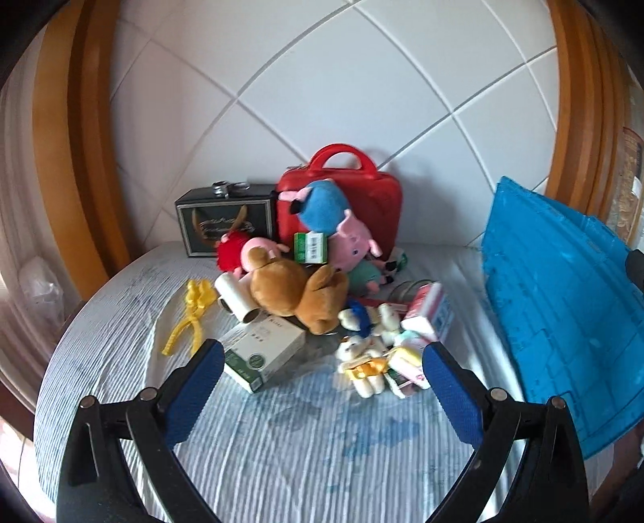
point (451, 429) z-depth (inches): 11.2
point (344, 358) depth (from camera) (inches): 15.2
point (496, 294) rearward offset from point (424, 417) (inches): 6.0
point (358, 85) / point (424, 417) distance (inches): 28.5
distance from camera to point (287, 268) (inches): 15.7
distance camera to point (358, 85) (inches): 19.5
